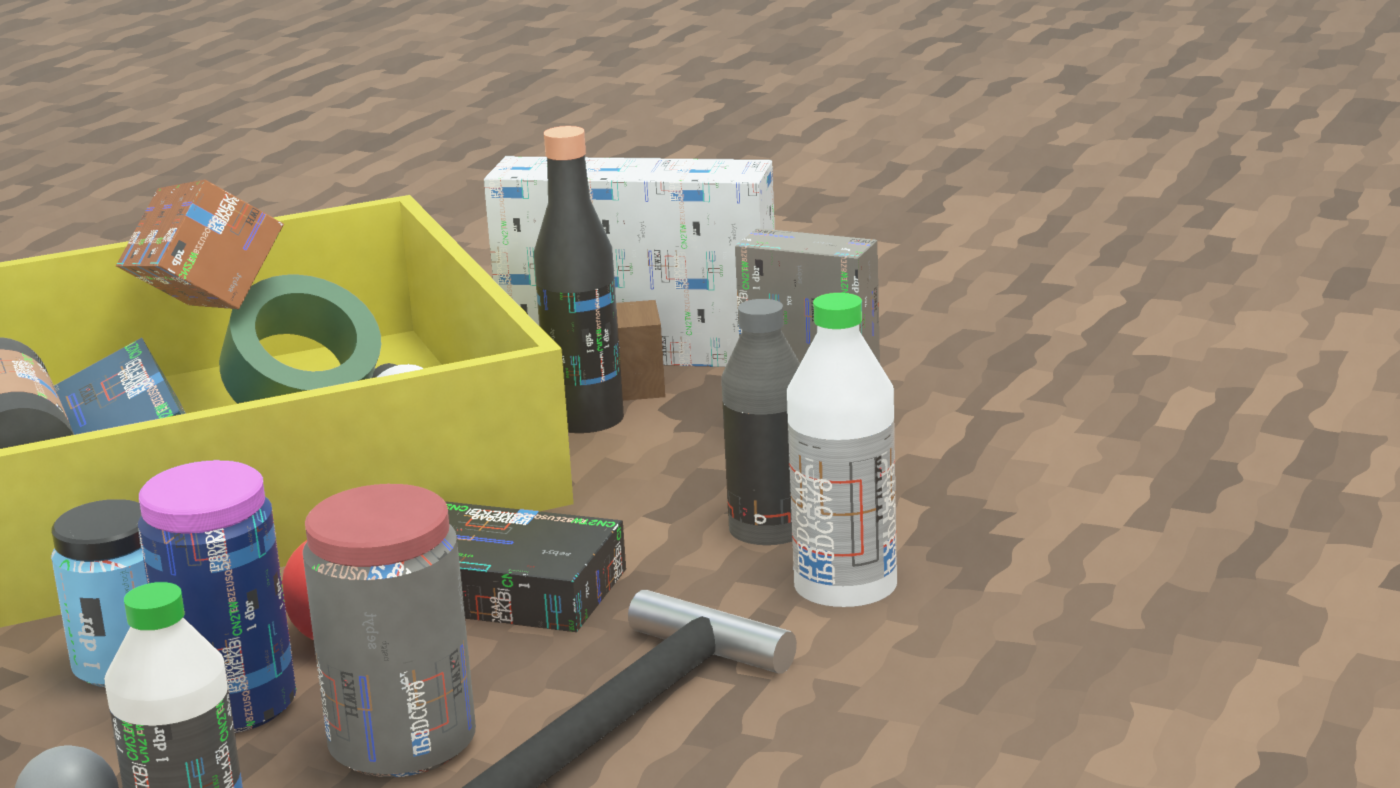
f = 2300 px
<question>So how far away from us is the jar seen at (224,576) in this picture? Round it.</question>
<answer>4 feet</answer>
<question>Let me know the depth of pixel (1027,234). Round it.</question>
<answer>7 feet</answer>
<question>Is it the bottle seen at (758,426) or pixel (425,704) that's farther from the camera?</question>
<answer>The bottle seen at (758,426)</answer>
